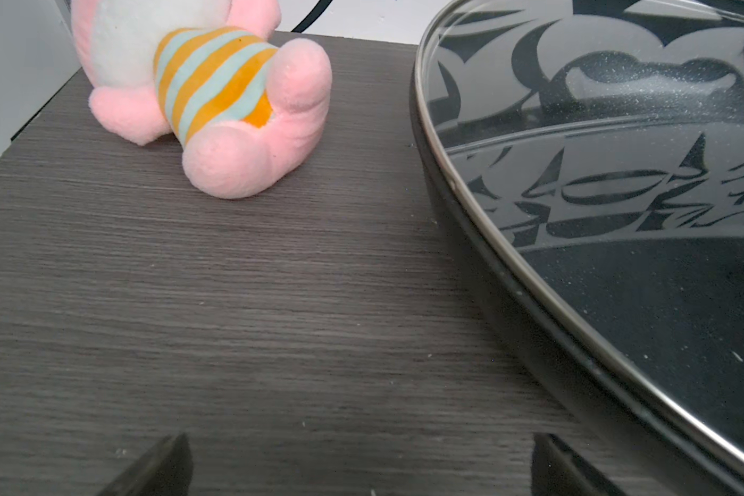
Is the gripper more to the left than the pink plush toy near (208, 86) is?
Nope
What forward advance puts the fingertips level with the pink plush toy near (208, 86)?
5.7 inches
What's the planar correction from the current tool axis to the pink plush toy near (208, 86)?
3.0 inches to the left, 3.1 inches up
